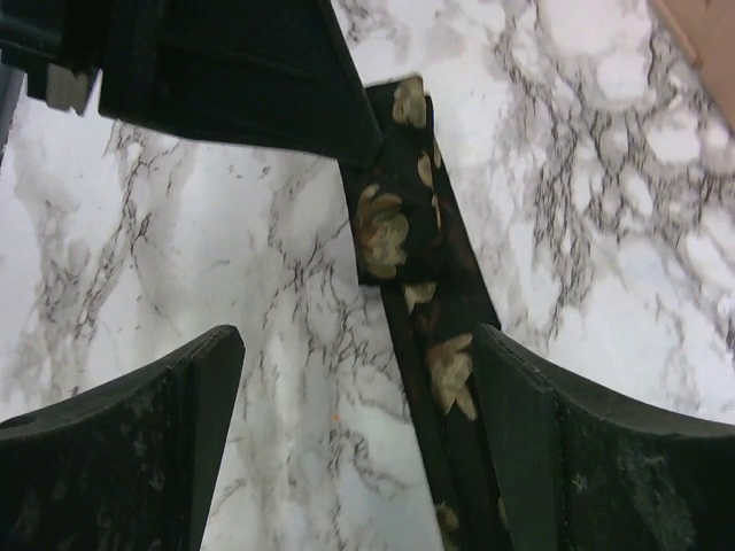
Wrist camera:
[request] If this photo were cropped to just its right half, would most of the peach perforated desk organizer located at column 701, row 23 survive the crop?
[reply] Yes
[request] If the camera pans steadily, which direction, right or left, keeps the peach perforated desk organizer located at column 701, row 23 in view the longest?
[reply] Right
